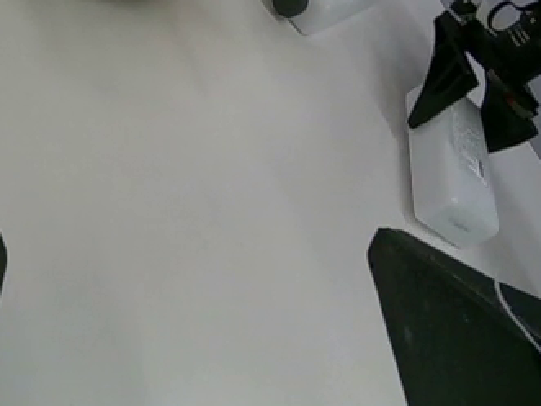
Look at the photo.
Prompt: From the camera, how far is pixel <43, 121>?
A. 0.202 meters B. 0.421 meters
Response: B

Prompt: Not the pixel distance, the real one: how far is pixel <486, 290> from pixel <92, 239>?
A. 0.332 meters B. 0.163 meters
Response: A

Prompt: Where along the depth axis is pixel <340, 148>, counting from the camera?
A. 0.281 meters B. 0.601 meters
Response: B

